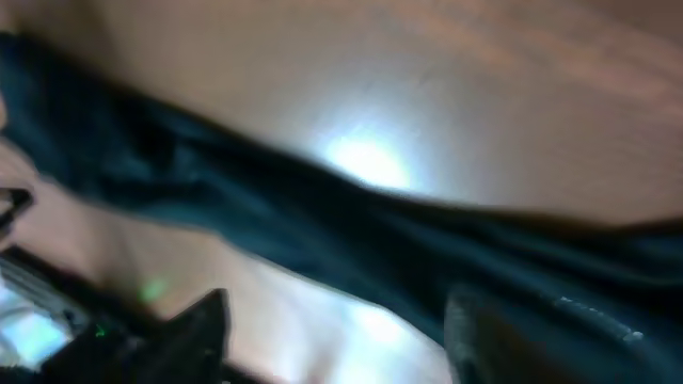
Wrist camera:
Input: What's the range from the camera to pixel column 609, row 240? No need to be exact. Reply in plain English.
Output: Roughly 212 millimetres.
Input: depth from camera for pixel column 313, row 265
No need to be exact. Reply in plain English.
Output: It's roughly 278 millimetres from the lens.
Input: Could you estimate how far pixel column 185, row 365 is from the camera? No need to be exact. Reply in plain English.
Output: Looks like 67 millimetres.
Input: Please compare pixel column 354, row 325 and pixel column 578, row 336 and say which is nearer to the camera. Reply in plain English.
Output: Pixel column 578, row 336 is closest.
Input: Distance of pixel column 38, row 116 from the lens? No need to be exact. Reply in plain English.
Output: It's roughly 307 millimetres from the lens.
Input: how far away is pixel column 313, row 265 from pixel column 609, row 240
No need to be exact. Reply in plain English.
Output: Around 201 millimetres, point to point.
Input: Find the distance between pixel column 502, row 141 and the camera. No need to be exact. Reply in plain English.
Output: It's roughly 212 millimetres from the lens.
